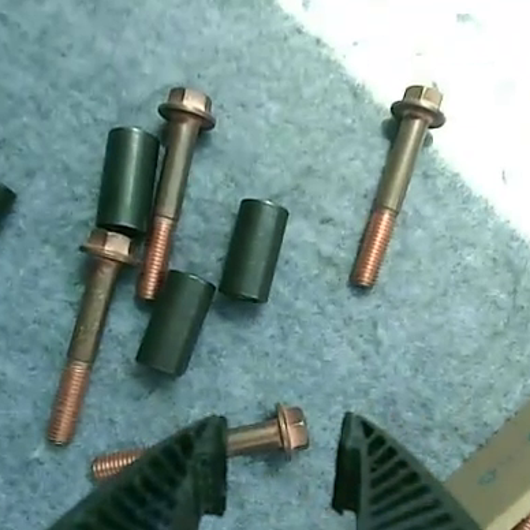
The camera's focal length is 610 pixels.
Does the sleeve fit in 30 millimeters of space side to side? -> Yes.
How far does the camera sit from the bolt? A rough figure will do. -> 222 millimeters.
Estimate the actual length of the sleeve. A rough figure will do. -> 34 millimeters.
